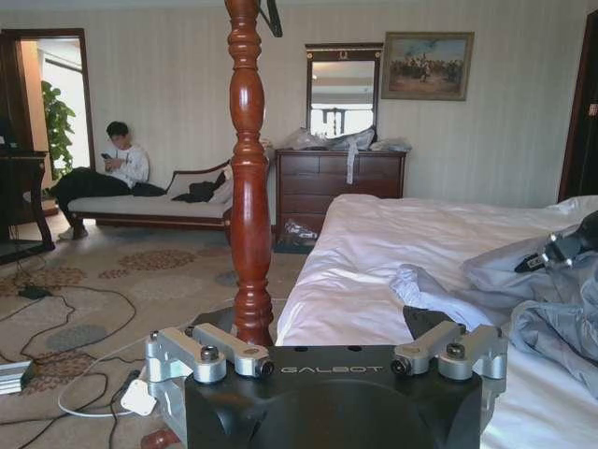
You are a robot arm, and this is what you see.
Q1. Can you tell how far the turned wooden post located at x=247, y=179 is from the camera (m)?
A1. approximately 0.843m

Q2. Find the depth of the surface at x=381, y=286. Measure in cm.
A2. approximately 64.1cm

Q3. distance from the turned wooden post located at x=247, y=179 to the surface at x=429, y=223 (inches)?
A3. approximately 26.5in

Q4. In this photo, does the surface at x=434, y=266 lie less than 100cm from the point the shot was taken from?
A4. yes

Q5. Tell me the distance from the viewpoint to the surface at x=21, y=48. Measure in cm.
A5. approximately 409.1cm

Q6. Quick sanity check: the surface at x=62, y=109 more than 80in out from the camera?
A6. yes

